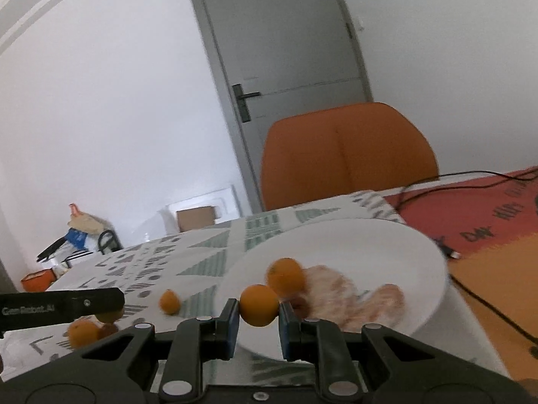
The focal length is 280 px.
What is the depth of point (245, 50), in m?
1.383
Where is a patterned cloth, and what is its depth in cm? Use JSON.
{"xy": [190, 262], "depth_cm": 40.7}
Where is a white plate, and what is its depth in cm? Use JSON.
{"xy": [376, 252], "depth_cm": 27.5}
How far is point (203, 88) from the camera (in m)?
1.489
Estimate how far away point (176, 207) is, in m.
1.776
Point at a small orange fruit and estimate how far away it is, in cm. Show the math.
Pixel: (258, 300)
Edges: (259, 284), (259, 326)
Size in pixels = 326 - 284 = 42 px
Real size ~ 2.0 cm
Depth = focal length * real size / size in pixels = 280 * 2.0 / 42 = 13.3 cm
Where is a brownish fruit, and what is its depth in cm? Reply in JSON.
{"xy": [169, 303], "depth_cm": 30.3}
